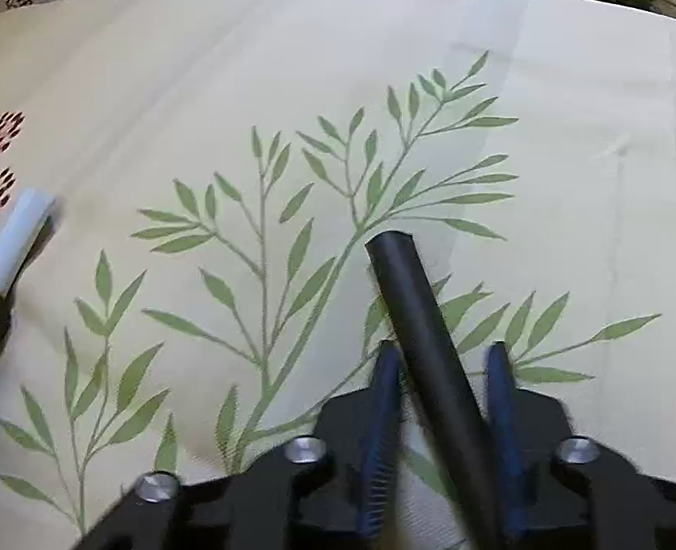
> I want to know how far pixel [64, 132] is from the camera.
Around 226 millimeters.
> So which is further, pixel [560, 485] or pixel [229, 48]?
Pixel [229, 48], it's more distant.
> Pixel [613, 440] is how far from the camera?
Around 106 millimeters.
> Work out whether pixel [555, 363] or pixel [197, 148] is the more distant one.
Pixel [197, 148].
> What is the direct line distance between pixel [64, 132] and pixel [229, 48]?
My estimate is 102 millimeters.
